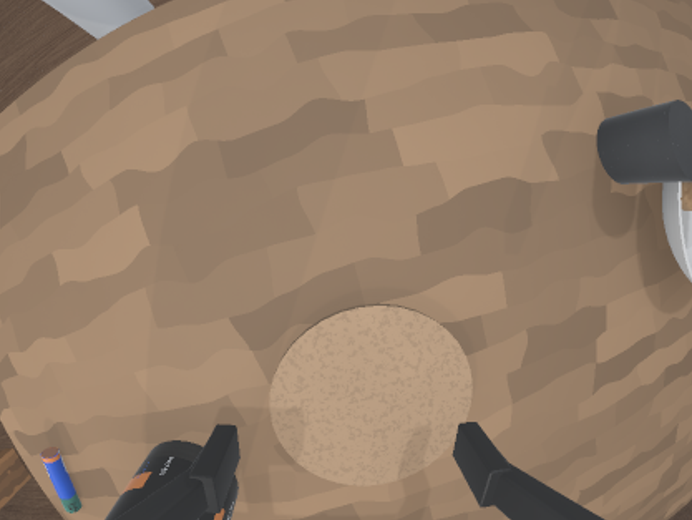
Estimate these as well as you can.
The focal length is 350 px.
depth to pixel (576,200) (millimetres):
157
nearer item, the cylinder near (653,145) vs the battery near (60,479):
cylinder
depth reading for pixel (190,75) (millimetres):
137
